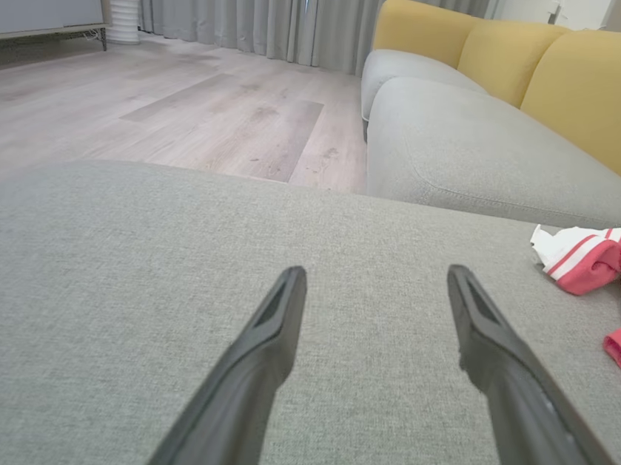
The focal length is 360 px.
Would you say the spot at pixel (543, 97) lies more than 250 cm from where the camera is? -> no
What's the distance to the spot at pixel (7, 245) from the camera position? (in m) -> roughly 0.269 m
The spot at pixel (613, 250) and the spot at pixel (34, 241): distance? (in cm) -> roughly 44.1 cm
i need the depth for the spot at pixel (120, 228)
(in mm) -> roughly 295 mm
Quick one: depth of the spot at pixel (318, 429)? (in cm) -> roughly 16.6 cm
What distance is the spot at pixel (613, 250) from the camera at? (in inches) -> roughly 10.4 in
